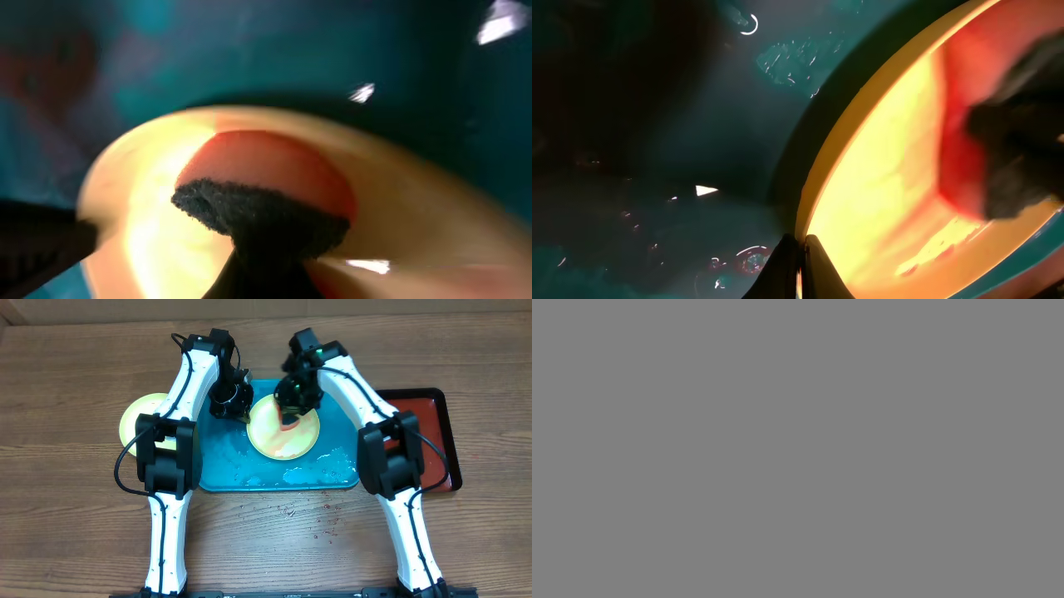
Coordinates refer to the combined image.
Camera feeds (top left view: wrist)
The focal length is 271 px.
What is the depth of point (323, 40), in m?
0.075
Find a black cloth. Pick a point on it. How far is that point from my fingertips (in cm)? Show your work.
Where the fingertips would meet: at (262, 247), depth: about 9.5 cm
Black cloth: at (258, 218), depth: about 6.6 cm
Forward = object depth - fingertip depth = 6.6 - 9.5 = -2.9 cm
Right of the fingertips: about -0.1 cm
Down from the fingertips: about -1.8 cm
Straight-line distance = sqrt(forward^2 + right^2 + down^2) = sqrt((-2.9)^2 + (-0.1)^2 + (-1.8)^2) = 3.4 cm
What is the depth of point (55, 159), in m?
0.156
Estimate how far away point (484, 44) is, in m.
0.062
